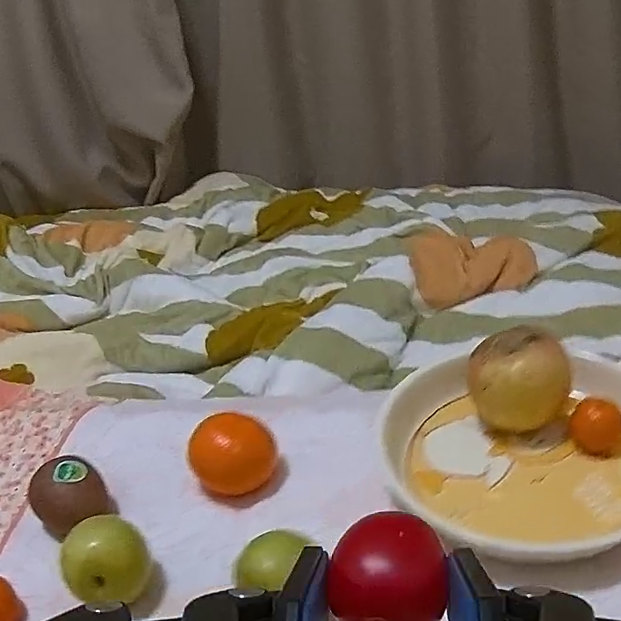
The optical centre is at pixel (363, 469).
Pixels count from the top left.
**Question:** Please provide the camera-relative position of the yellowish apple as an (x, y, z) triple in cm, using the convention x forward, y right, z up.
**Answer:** [40.6, 8.6, 1.8]

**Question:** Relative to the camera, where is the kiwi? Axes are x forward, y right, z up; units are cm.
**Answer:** [38.0, -20.0, -5.4]

